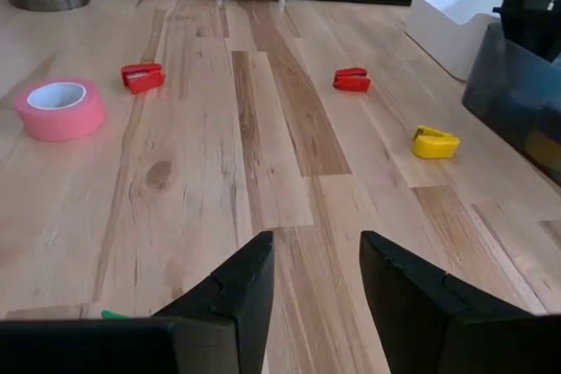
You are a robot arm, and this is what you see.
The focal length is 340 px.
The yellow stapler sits 9 inches from the gripper's fingertips.
